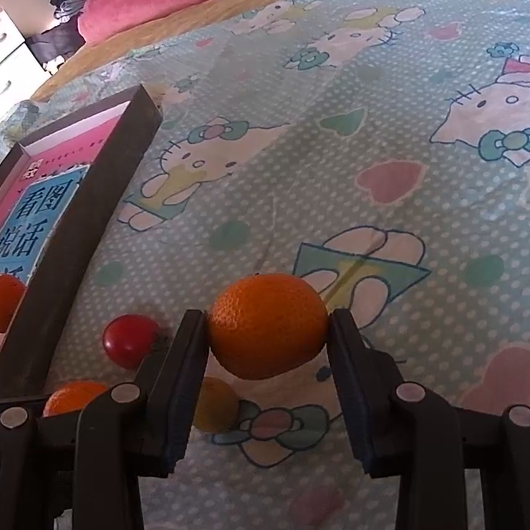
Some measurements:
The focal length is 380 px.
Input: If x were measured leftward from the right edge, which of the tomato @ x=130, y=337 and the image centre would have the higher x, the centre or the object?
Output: the object
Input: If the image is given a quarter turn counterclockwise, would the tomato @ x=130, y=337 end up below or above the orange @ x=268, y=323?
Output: below
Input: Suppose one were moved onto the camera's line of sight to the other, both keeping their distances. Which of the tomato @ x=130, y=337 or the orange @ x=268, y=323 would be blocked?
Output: the tomato
